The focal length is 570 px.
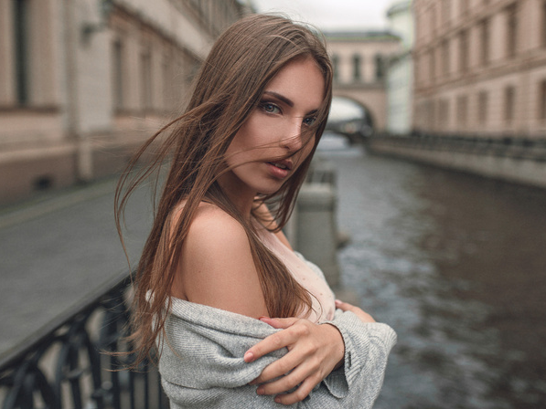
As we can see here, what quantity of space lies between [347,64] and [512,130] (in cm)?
4690

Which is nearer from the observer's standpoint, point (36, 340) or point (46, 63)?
point (36, 340)

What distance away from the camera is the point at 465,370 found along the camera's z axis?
16.1ft

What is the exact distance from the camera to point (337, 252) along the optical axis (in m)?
9.62

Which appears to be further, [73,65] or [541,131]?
[541,131]

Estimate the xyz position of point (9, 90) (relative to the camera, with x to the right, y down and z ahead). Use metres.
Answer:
(-4.69, -2.03, 10.23)

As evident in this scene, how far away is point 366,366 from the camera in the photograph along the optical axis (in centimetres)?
133

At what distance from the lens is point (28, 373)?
156 centimetres

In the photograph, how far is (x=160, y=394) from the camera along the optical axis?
8.50 feet

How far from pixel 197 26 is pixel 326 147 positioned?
34.8 meters

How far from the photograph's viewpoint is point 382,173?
995 inches

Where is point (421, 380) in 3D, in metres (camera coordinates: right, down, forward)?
(1.26, 1.50, 4.82)

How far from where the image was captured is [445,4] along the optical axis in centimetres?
4129

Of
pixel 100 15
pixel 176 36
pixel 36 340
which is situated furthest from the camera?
pixel 176 36

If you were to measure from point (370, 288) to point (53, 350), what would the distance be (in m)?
4.52

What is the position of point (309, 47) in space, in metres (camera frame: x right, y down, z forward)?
(0.08, -0.36, 1.31)

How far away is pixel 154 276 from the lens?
1242 mm

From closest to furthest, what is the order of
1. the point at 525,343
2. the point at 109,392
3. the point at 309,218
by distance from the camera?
the point at 109,392 → the point at 525,343 → the point at 309,218

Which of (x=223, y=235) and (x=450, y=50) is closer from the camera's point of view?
(x=223, y=235)

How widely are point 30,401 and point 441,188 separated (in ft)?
58.9

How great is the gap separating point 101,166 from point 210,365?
13.9 m

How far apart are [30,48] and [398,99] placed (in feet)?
177

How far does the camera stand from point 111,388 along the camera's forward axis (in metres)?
2.43
